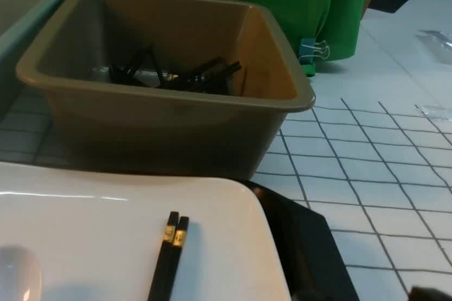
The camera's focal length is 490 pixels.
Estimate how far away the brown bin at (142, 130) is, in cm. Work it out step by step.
Physical size ~ 22.8 cm
Edge pixels: (18, 76), (313, 92)
Apparent size = sqrt((313 - 18)**2 + (92 - 76)**2) = 295 px
Depth = focal length * physical size / apparent size = 490 * 22.8 / 295 = 37.9 cm
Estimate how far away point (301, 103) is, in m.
0.379
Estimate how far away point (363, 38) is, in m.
0.857
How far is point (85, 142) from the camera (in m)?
0.408
